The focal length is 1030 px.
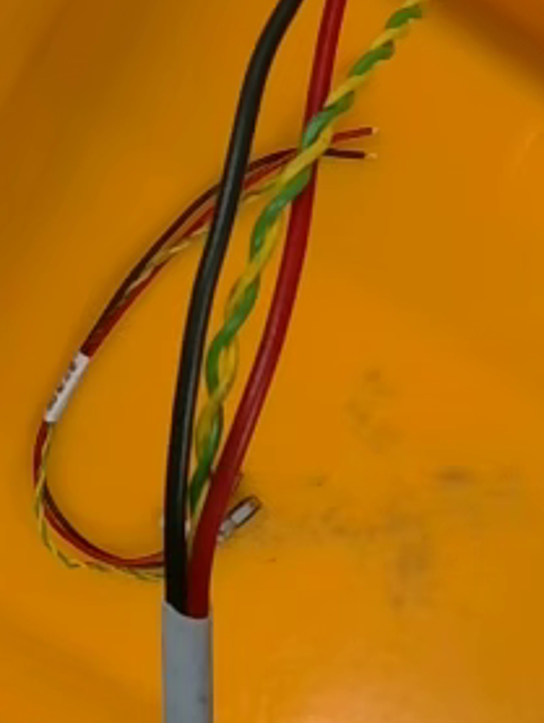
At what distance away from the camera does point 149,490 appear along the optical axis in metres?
0.301

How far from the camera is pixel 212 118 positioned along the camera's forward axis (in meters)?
0.265

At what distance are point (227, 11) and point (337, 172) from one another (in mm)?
50

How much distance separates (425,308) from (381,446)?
0.042 metres

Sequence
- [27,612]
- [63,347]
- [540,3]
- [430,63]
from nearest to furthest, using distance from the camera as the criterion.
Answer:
[540,3]
[430,63]
[63,347]
[27,612]

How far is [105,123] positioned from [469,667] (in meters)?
0.194

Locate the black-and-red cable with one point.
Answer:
(217, 243)

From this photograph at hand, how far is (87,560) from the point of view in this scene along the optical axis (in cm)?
30.7

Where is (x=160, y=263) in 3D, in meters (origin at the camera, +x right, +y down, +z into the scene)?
(-0.030, -0.027, 0.276)

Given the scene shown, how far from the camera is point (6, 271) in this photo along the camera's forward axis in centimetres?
28.0

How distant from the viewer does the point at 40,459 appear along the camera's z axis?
296 millimetres

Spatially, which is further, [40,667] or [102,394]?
[40,667]

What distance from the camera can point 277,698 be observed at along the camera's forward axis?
0.325 meters

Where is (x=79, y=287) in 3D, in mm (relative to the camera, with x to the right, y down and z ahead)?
(-53, -21, 281)

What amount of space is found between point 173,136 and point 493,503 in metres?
0.138

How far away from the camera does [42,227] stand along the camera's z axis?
0.904 ft

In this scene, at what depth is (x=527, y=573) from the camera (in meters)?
0.309

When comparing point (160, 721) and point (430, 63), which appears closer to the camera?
point (430, 63)
